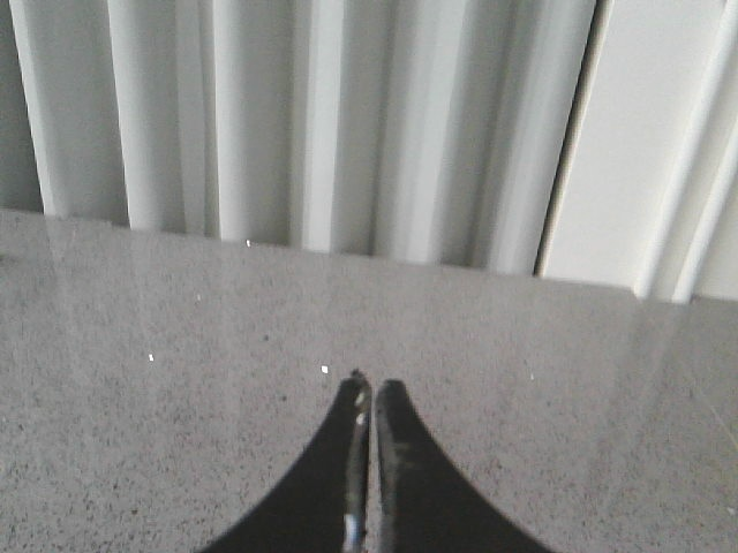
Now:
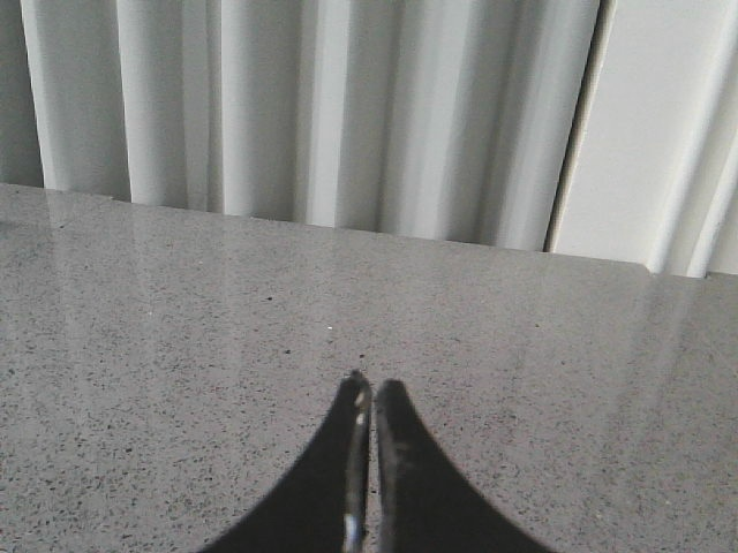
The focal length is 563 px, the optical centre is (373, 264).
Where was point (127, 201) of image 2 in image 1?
[125, 227]
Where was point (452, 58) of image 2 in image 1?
[444, 91]
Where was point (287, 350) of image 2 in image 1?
[284, 397]
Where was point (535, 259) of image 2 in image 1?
[525, 286]
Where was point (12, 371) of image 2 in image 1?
[21, 427]
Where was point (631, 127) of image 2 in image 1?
[619, 158]
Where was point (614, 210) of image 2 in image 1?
[602, 237]
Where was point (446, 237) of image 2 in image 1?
[439, 263]
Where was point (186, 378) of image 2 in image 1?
[187, 431]
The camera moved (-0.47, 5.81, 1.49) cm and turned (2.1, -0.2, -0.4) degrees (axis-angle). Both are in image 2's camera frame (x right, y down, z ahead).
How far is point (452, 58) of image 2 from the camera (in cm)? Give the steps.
Same point in image 1: (444, 91)
Lens distortion: small
Without the rotation = (444, 91) rotated by (-2.1, 0.2, 0.4) degrees = (446, 114)
Parallax in y = 114 - 58 = 56 px
Pixels from centre = 114 - 264 = -150 px
Depth = (focal length * move down - pixels from centre * move ahead) / parallax = (563 * 5.81 - (-150) * 1.49) / 56 = (3271.03 - (-223.5)) / 56 = 3494.53 / 56 = 62.4 cm
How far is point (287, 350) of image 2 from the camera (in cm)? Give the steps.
Same point in image 1: (284, 397)
Lens distortion: small
Without the rotation = (284, 397) rotated by (-2.1, 0.2, 0.4) degrees = (284, 418)
Parallax in y = 418 - 350 = 68 px
Pixels from centre = 418 - 264 = 154 px
Depth = (focal length * move down - pixels from centre * move ahead) / parallax = (563 * 5.81 - 154 * 1.49) / 68 = (3271.03 - 229.46) / 68 = 3041.57 / 68 = 44.7 cm
